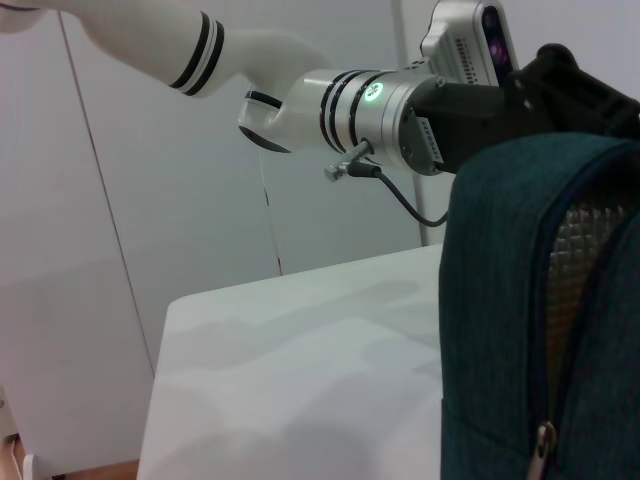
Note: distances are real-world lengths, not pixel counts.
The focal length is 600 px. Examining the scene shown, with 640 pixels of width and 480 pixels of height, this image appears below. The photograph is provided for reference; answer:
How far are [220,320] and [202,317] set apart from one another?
0.025 m

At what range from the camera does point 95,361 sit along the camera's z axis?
1.496 metres

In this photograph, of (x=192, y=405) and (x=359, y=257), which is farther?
(x=359, y=257)

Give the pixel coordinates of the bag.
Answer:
(500,300)

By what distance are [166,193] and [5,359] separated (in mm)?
562

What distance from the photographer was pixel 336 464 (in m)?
0.353

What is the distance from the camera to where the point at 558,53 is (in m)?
0.284

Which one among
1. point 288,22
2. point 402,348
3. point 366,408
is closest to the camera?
point 366,408

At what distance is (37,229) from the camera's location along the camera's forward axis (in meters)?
1.409

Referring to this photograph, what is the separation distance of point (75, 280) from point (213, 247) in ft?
1.088

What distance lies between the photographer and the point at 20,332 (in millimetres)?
1457

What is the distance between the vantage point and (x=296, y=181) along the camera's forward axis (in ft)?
4.688

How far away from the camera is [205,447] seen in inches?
15.27

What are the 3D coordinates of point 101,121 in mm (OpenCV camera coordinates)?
(-504, -271, 1368)

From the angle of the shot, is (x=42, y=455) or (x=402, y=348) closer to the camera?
(x=402, y=348)

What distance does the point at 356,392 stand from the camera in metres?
0.428

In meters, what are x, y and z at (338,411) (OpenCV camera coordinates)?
(0.008, 0.114, 0.407)

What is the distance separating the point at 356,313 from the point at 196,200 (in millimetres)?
935
